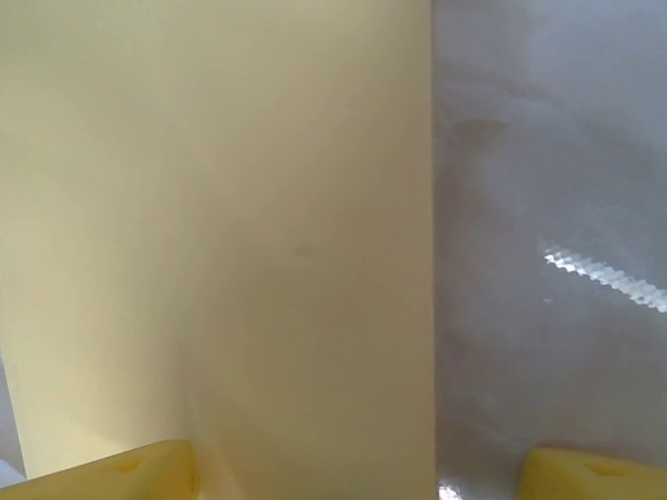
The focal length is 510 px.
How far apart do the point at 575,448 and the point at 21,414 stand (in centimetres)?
10.3

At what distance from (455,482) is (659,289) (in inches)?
1.82

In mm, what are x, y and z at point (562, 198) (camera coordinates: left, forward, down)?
(-34, 75, -8)

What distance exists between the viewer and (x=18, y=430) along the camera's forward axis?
0.338 ft

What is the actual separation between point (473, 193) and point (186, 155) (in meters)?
0.045

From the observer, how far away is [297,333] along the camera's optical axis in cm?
8.3

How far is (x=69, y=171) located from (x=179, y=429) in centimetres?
4.8

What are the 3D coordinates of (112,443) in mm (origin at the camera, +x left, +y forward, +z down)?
(41, 96, 36)

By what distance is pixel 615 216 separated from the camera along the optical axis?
0.074 meters

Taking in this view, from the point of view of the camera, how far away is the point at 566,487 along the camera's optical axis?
73 mm

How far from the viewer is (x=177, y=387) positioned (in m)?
0.090

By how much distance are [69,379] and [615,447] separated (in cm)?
9.6

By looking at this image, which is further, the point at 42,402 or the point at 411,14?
the point at 42,402

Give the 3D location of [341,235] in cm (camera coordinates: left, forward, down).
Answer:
(-0.1, 7.9, -0.2)

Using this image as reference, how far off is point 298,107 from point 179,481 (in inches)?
2.53

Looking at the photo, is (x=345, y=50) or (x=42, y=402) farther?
(x=42, y=402)

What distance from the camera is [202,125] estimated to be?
8.0 centimetres

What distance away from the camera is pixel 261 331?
85mm

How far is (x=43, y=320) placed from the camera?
0.094 m

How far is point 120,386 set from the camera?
0.093 meters
